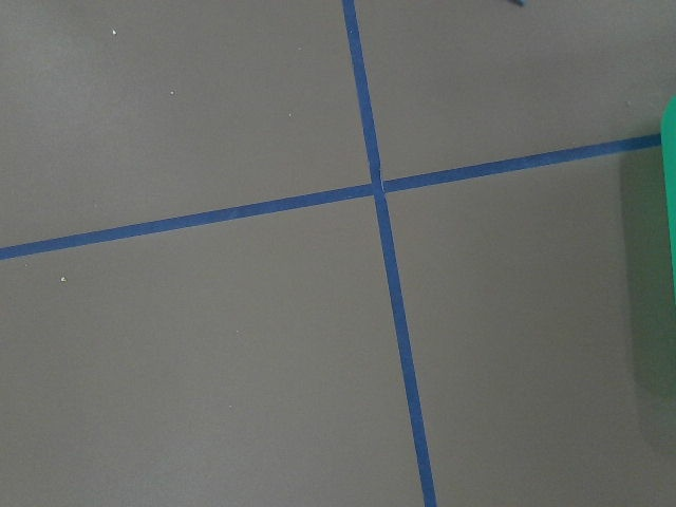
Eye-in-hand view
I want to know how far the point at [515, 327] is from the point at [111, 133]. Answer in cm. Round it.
39 centimetres

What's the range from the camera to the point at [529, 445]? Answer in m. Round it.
0.41 metres

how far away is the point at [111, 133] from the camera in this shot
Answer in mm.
435 millimetres

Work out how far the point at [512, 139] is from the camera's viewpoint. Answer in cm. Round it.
40 centimetres

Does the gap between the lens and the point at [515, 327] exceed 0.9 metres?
Nope

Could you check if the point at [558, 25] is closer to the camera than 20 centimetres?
Nope

